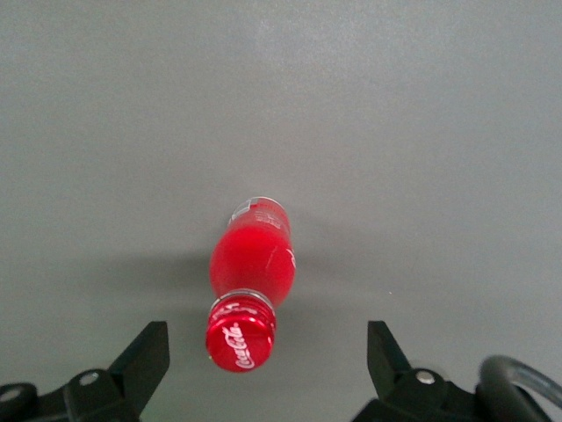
The estimated depth of the point at <463, 296> from the camera is 33.0 centimeters.
The image puts the point at <226, 384> at a depth of 33.6 centimeters.
The point at <463, 296> lies at a distance from the point at <543, 231> of about 9.7 centimeters.
The distance from the camera to the point at <130, 339> is 32.0 centimeters.
Judging by eye, the point at <370, 282> is 32.2 centimeters from the camera.
The point at <188, 164> and the point at <370, 282> sit about 19.9 centimeters from each other.
